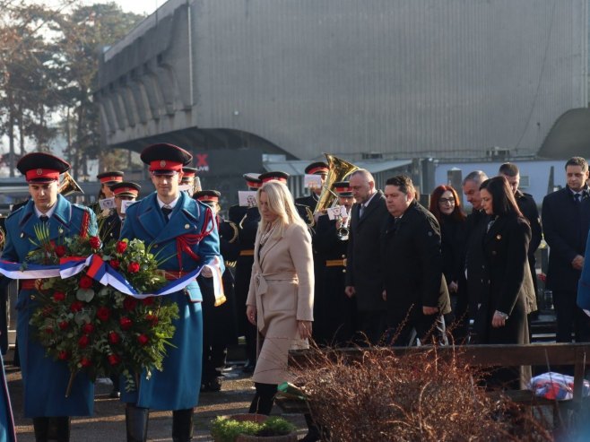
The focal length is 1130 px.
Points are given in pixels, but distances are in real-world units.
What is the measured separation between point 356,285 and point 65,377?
11.0 feet

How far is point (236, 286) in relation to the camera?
1217 cm

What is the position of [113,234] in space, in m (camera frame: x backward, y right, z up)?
(-10.91, -1.75, -0.13)

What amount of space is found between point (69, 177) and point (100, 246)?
3.38 meters

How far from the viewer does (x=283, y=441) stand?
6.13 meters

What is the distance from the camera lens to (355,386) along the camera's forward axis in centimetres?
529

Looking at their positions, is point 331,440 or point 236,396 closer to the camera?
point 331,440

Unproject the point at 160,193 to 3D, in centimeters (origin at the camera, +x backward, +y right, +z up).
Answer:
(-786, -93, 19)

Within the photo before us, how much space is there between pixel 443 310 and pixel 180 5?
131 feet

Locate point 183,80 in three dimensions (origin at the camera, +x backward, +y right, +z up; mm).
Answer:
(-48219, -4748, 5988)

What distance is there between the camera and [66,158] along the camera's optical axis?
76.8 metres

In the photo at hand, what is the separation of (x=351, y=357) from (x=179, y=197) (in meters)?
2.25

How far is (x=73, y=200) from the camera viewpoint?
2658 centimetres

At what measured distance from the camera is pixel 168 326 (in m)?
7.48

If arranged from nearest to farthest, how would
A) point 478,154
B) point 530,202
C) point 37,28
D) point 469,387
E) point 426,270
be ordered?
point 469,387 → point 426,270 → point 530,202 → point 37,28 → point 478,154

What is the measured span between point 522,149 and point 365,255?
109ft

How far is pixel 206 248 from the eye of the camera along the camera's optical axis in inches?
310

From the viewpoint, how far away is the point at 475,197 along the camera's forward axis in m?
10.4

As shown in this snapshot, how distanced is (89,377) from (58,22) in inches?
1176

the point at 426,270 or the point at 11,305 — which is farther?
the point at 11,305

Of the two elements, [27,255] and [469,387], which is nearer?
[469,387]

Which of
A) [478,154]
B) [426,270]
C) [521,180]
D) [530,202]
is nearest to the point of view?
[426,270]

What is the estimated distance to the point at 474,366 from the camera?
238 inches
